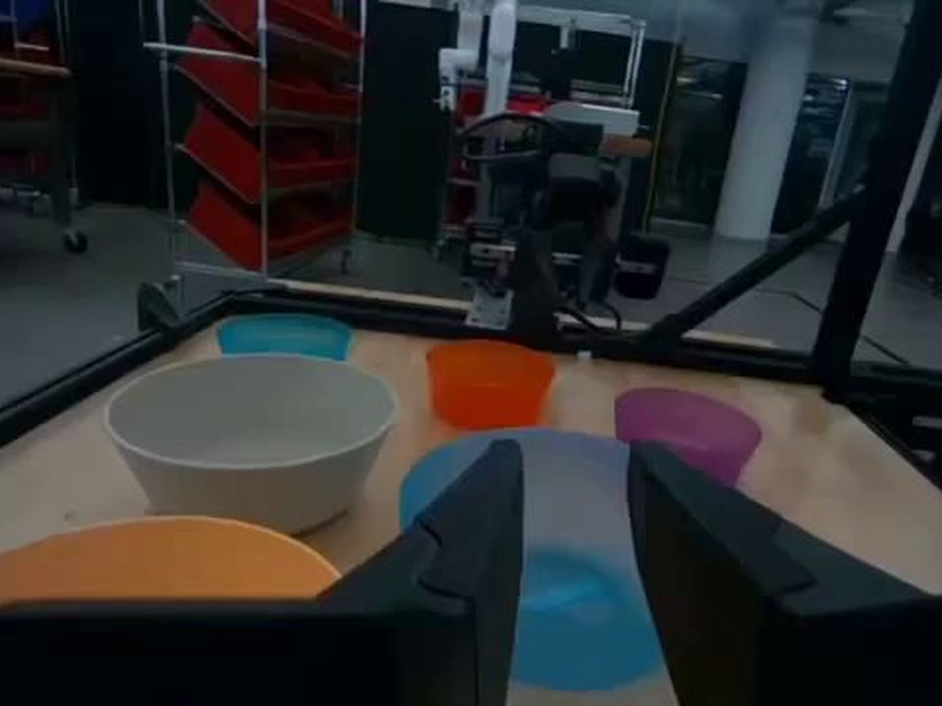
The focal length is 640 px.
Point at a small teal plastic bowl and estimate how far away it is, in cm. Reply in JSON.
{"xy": [299, 334], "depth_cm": 61.8}
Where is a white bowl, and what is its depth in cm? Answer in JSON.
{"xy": [248, 432], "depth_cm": 47.4}
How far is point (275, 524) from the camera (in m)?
0.355
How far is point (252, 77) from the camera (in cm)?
287.3
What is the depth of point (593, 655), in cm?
28.6
